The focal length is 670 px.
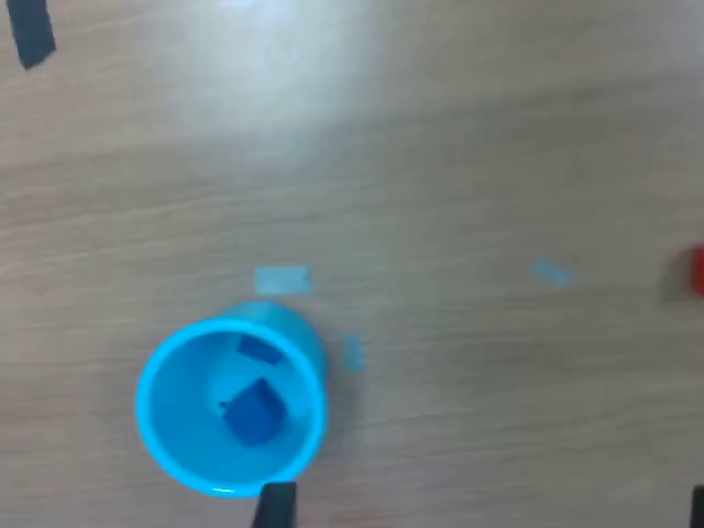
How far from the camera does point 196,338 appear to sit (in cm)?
35.1

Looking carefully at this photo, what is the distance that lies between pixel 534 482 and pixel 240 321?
22.0 cm

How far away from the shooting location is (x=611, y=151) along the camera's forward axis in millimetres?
380

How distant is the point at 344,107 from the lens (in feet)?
1.26

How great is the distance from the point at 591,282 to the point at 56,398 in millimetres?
344

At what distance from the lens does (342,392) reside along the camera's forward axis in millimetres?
425

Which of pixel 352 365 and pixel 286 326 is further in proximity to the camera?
pixel 352 365

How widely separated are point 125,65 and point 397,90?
0.515 feet

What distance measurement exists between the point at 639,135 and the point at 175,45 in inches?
10.46

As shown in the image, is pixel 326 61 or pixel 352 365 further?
pixel 352 365

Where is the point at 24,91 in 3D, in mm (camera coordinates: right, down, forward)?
(-191, -102, 398)

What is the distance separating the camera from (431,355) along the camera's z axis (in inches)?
16.36

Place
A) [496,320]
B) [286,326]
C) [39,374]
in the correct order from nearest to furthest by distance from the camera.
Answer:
[286,326] → [496,320] → [39,374]

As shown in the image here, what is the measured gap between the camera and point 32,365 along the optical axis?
1.435ft

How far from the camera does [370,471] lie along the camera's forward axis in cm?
43.6

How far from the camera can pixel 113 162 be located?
40.3 centimetres

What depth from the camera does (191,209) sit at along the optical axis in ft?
1.33

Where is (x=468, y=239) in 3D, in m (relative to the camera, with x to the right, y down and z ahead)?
(0.069, -0.016, 0.397)

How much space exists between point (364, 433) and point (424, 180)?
0.17 metres

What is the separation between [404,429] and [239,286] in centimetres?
13.8

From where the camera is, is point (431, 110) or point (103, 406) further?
point (103, 406)

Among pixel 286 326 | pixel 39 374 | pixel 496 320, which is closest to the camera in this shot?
pixel 286 326

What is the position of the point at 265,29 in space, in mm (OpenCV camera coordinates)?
(-48, -133, 380)
